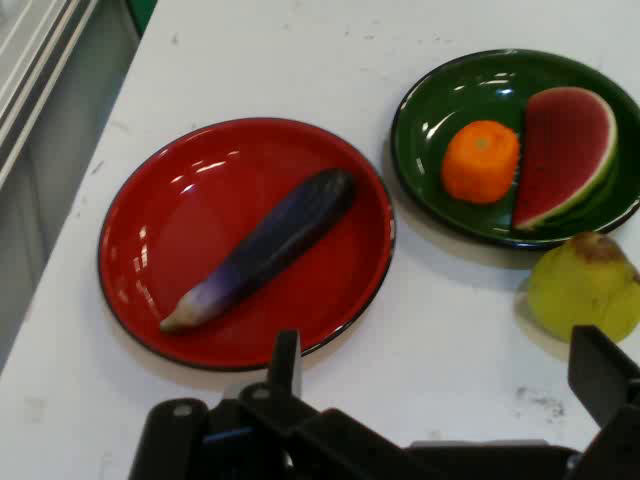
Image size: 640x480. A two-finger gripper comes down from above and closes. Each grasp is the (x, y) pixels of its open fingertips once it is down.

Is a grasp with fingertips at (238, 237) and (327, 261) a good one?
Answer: Yes

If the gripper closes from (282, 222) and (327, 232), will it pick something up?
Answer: No

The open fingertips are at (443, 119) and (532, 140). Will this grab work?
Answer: No

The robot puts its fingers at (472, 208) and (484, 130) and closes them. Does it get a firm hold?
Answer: Yes

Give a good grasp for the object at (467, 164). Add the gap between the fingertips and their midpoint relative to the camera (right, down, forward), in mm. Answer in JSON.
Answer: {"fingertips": [[431, 159], [526, 176]], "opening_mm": 81, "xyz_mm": [138, -63, 533]}

